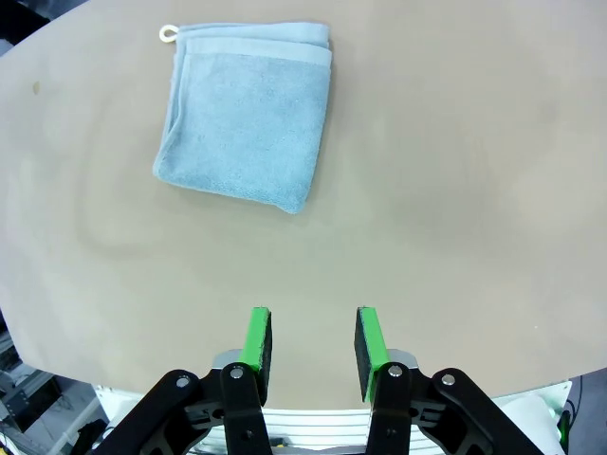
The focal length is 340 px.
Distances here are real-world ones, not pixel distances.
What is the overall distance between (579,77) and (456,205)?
0.23m

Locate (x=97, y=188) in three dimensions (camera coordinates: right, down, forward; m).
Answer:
(-0.270, -0.060, 0.391)

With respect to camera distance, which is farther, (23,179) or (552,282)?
(23,179)

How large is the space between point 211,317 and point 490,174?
1.198ft

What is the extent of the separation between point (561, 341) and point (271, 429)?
1.840 feet

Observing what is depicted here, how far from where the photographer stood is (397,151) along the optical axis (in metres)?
0.33

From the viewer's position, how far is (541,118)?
0.30 meters

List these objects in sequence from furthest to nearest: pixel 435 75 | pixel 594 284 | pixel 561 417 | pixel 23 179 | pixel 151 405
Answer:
pixel 561 417
pixel 23 179
pixel 594 284
pixel 435 75
pixel 151 405

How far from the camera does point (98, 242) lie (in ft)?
1.35

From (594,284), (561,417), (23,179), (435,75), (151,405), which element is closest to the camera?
(151,405)

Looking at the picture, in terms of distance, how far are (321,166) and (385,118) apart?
0.267ft

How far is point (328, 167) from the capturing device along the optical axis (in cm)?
34.7

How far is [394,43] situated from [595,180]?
11.34 inches

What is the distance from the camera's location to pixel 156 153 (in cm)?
36.8

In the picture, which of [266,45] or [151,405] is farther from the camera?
[266,45]

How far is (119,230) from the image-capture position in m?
0.40

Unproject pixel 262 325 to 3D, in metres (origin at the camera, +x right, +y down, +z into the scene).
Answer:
(-0.016, 0.035, 0.129)

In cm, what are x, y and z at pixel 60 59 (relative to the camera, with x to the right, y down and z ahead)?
(-34.6, -24.8, 35.3)

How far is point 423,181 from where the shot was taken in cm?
33.7

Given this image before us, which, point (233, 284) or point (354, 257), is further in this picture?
point (233, 284)

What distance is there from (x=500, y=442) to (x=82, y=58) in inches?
20.95

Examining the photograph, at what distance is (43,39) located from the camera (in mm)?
348

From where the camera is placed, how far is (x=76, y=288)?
1.438ft
